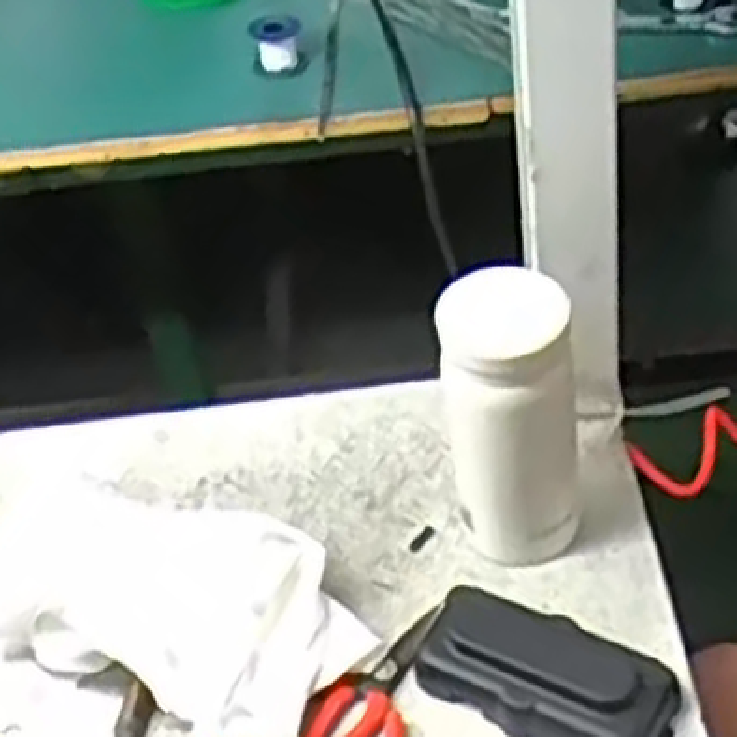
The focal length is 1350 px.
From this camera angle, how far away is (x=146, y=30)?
0.759m

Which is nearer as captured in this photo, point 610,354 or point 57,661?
point 57,661

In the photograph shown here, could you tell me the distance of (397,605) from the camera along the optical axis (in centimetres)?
61.8

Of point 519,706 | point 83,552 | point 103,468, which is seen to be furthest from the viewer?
point 103,468

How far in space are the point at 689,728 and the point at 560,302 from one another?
18.0cm

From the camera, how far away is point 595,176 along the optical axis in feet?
1.905

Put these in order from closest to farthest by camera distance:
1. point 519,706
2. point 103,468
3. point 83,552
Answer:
point 519,706
point 83,552
point 103,468

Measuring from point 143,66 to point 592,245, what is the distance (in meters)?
0.284

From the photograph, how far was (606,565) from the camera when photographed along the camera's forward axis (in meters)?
0.616

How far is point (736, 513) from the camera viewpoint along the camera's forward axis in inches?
55.68

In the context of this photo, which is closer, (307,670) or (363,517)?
(307,670)

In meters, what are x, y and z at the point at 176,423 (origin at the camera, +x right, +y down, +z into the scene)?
(-0.101, 0.029, 0.718)

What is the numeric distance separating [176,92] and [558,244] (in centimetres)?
23.6

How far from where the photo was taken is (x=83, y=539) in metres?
0.632

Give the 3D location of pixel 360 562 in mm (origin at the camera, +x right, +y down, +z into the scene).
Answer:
(-4, 91, 638)

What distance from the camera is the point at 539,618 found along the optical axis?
1.913 feet

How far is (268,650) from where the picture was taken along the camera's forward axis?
1.920 feet

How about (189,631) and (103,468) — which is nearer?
(189,631)

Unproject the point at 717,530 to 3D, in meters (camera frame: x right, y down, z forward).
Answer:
(0.371, 0.172, 1.430)

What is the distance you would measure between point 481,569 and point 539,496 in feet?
0.148

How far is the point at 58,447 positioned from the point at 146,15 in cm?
25.2

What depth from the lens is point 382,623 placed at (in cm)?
61.5

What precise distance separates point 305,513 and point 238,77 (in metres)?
0.233
